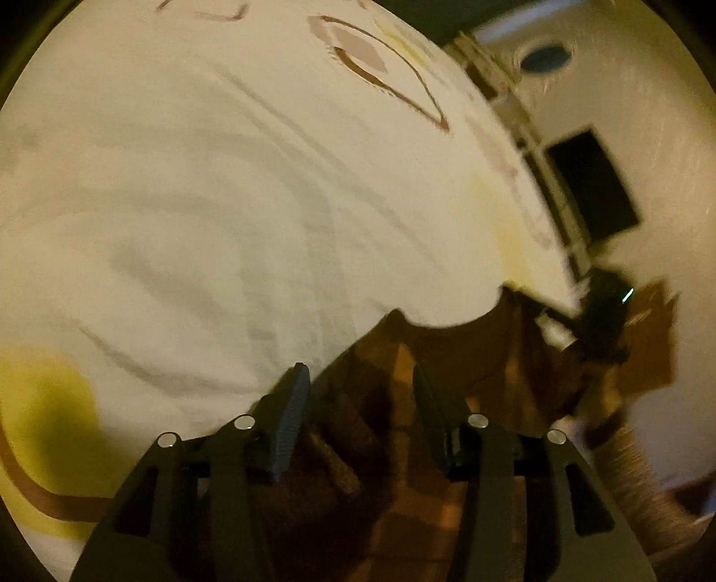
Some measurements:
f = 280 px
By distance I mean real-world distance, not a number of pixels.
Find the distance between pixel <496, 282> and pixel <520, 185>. Looks like 55 centimetres.
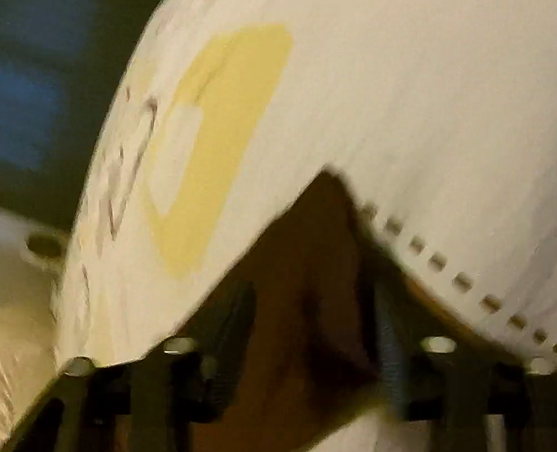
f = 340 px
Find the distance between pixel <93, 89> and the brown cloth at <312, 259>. Looks like 285 centimetres.
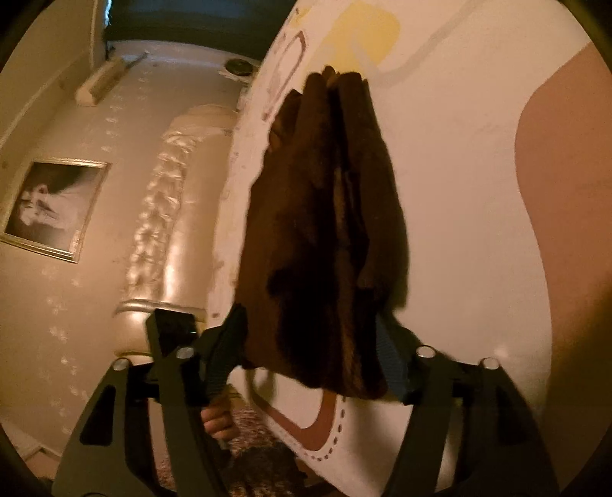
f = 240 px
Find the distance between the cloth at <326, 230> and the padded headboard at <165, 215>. Looks like 137 centimetres.
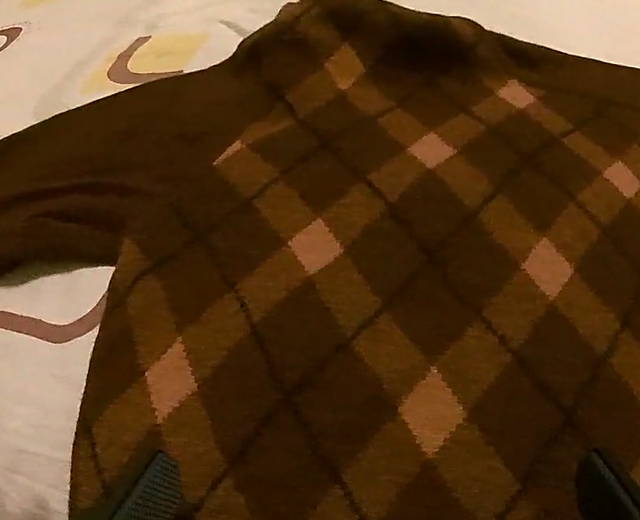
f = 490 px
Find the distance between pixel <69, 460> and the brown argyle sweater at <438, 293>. Looks like 14 centimetres.
